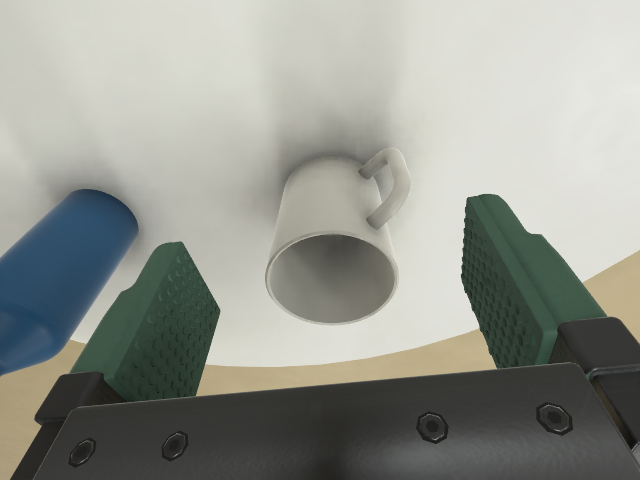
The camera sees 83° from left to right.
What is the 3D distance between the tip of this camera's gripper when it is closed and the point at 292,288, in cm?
15.4

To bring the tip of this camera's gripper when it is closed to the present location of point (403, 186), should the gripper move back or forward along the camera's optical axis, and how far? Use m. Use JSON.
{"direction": "forward", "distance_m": 0.091}

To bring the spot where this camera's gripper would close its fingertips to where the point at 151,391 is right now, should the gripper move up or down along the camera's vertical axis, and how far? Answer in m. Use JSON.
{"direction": "down", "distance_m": 0.033}

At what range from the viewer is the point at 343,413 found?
6.1cm

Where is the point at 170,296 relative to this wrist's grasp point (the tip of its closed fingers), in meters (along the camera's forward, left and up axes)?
(-0.017, 0.050, -0.010)

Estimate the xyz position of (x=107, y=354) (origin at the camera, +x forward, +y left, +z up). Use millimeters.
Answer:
(90, 53, -28)

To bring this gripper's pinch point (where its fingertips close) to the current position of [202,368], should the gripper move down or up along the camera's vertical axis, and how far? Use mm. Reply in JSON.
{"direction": "down", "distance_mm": 37}

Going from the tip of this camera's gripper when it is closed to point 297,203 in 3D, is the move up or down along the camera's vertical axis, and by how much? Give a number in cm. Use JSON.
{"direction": "up", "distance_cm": 3.3}

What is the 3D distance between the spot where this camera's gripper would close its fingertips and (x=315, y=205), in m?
0.114

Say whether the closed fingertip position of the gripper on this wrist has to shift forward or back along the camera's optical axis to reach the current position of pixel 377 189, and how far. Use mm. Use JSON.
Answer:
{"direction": "forward", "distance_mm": 169}

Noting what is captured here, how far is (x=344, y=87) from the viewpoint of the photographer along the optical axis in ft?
0.875

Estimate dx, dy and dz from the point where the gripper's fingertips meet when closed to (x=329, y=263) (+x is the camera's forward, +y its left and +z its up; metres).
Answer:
(0.189, -0.006, -0.013)

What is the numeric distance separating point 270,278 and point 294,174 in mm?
97

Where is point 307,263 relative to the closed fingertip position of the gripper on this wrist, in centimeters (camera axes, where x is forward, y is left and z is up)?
(18.2, 1.3, -1.3)

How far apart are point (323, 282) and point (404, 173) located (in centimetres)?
11.8

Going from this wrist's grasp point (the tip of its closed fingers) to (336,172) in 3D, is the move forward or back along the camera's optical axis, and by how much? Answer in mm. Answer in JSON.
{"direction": "forward", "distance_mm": 145}

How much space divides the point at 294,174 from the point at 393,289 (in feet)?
0.412

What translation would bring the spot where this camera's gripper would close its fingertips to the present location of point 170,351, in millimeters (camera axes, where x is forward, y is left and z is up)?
(-21, 48, -26)

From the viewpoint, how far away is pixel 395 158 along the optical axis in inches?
9.62

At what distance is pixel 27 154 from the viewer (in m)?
0.305
